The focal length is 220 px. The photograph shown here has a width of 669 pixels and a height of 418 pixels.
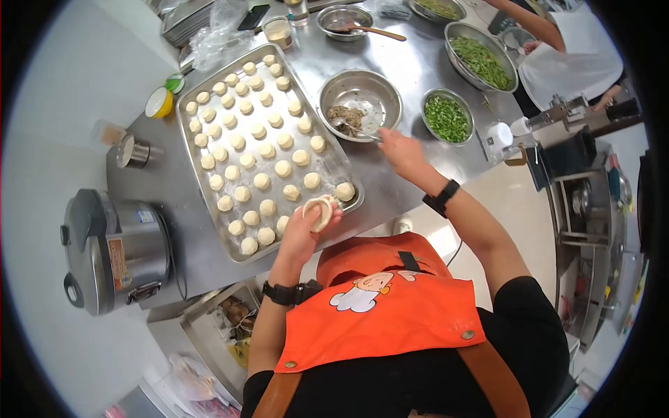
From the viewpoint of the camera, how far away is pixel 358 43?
0.562 meters

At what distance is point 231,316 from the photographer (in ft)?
3.597

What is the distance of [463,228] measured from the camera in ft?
1.062

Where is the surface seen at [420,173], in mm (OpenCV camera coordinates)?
(171, -58, 366)

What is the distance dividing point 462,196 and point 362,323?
0.268 meters

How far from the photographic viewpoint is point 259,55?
1.790 ft

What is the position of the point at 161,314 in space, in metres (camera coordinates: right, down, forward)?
(-0.617, 0.409, 0.540)

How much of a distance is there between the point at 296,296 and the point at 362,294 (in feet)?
0.421

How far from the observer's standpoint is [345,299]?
30.7 centimetres

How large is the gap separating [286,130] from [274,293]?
0.416m

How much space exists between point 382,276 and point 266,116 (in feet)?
1.676

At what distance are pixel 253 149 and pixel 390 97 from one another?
1.314ft

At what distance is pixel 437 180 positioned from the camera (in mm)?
354

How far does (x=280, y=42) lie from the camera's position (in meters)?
0.520

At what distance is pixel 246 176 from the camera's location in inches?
21.94

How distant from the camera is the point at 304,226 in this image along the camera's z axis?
0.378m

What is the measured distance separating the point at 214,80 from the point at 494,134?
35.15 inches

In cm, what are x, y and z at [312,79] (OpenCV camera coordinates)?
(-4.3, -36.7, 55.3)
